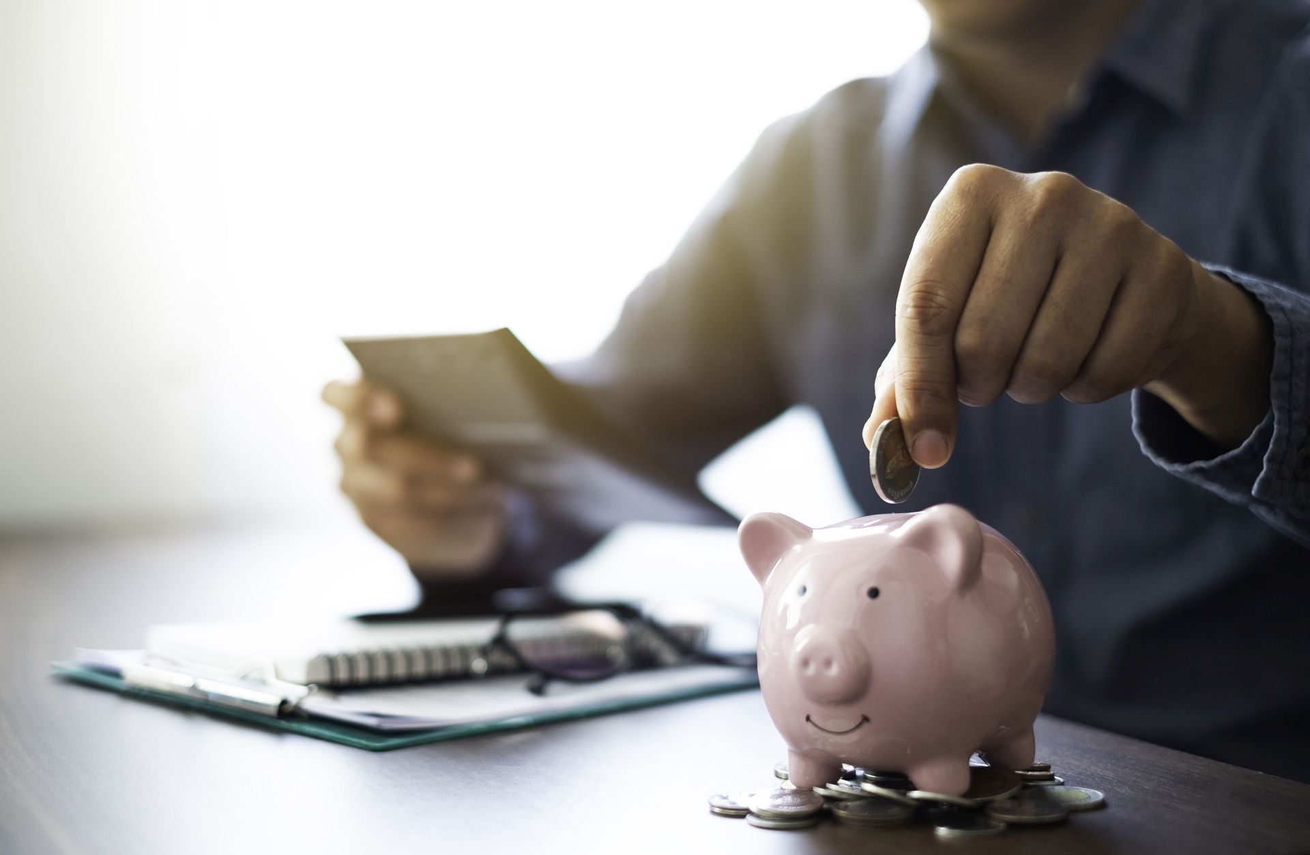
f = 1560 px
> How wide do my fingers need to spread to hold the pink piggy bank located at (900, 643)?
9.3 cm
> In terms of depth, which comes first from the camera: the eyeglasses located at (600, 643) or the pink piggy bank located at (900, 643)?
the pink piggy bank
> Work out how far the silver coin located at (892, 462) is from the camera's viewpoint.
50.8 cm
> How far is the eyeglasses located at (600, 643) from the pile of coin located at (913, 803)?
27.7 cm
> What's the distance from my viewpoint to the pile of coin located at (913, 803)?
48.3 cm
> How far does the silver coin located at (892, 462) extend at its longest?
2.7 cm
